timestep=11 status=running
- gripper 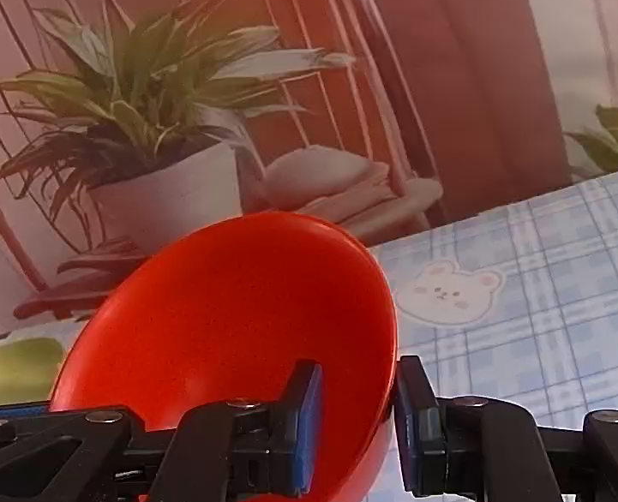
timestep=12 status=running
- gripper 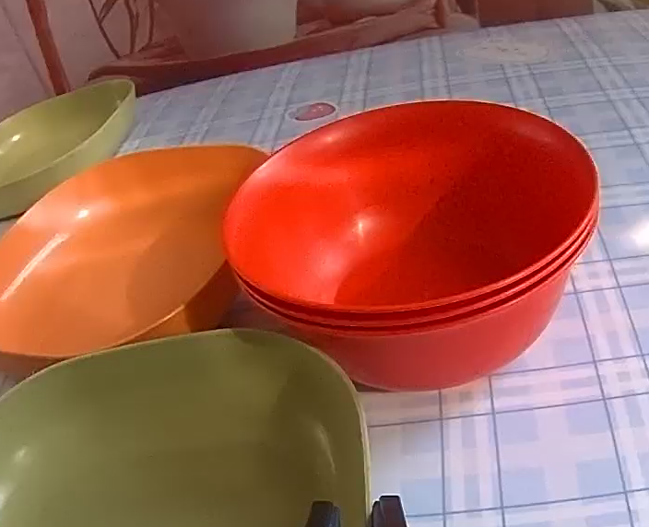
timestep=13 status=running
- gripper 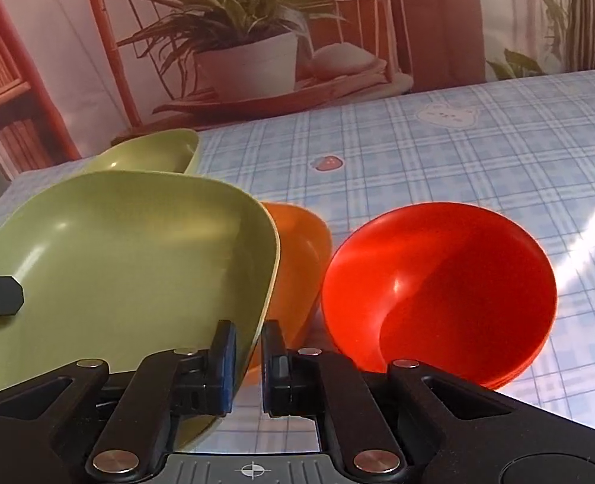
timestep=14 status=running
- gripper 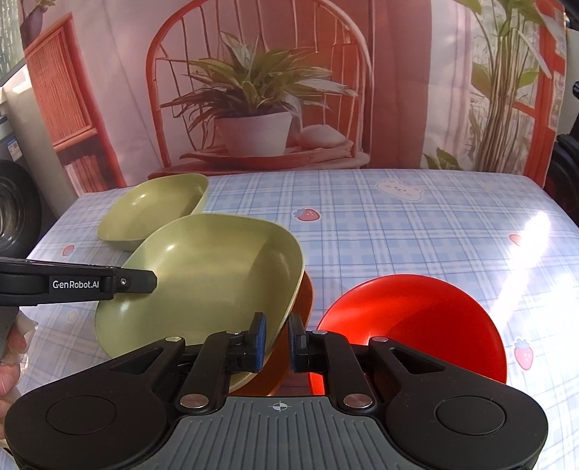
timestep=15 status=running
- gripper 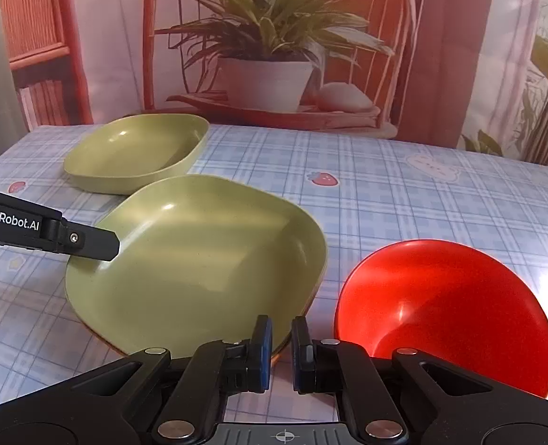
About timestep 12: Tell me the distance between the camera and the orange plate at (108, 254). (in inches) 13.4 inches
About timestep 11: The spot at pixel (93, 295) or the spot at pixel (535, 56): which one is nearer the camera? the spot at pixel (535, 56)
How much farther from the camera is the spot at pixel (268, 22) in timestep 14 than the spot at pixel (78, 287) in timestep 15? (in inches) 7.3 inches
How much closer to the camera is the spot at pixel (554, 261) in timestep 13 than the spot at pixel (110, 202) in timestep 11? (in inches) 11.7 inches
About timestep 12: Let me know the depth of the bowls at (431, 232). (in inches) 10.3 inches
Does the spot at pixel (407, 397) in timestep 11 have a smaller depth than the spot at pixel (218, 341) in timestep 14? no
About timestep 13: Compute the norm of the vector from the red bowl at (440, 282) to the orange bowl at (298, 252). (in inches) 4.1 inches
